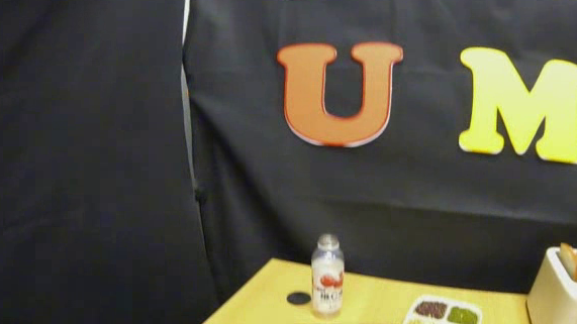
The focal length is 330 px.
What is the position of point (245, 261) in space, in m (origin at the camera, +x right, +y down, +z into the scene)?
(-0.142, 0.351, 0.960)

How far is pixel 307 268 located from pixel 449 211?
39.4 centimetres

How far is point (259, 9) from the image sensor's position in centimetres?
82.5

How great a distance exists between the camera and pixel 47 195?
1.959ft

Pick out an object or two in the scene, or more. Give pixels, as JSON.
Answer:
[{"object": "small clear bottle", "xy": [326, 277]}]

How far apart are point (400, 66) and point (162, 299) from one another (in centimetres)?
99.1

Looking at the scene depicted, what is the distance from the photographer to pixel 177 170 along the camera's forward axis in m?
0.895

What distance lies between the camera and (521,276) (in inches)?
25.79

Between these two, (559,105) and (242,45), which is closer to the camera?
(559,105)

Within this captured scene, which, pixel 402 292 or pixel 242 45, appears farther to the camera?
pixel 242 45

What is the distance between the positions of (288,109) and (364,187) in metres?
0.301

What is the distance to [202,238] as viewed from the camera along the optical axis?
971 mm

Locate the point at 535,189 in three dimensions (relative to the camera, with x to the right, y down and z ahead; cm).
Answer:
(61.6, 5.5, 63.8)

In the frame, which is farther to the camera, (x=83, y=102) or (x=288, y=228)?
(x=288, y=228)

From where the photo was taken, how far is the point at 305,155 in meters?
0.837

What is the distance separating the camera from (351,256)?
0.817 metres

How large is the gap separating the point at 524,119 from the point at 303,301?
2.360ft

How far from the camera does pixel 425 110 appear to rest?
0.717 metres
